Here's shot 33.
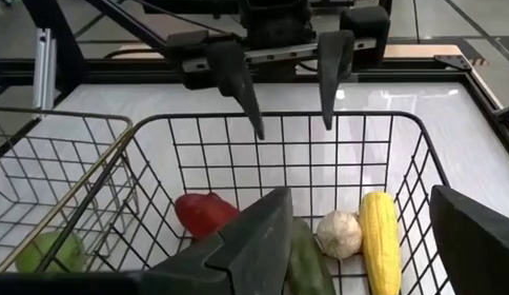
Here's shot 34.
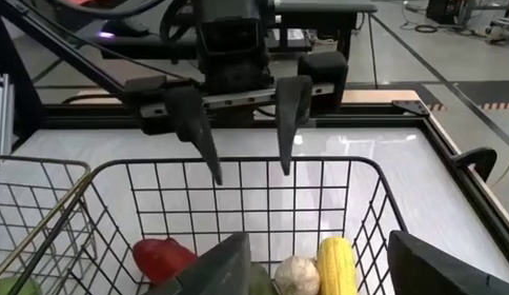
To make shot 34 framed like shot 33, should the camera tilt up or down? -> down
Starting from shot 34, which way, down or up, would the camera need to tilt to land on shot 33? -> down
